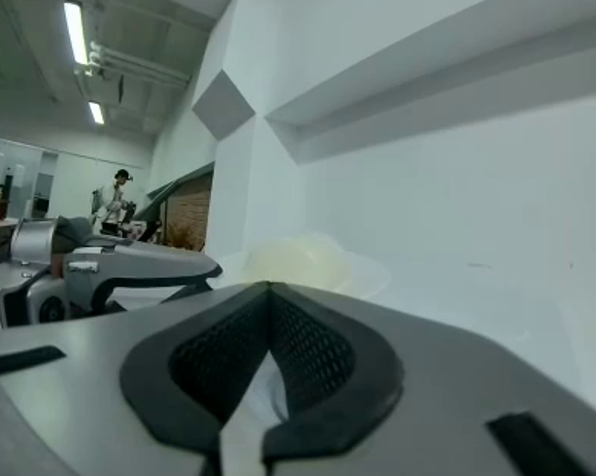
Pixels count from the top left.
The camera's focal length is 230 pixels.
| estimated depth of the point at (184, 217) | 90.4 inches |
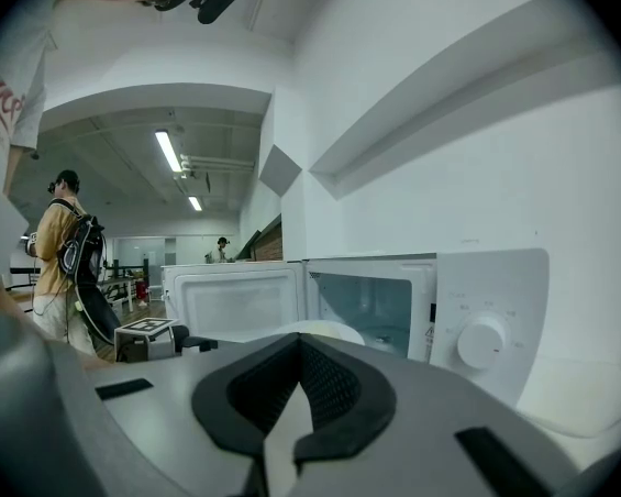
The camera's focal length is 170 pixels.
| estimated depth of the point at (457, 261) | 4.7 inches |
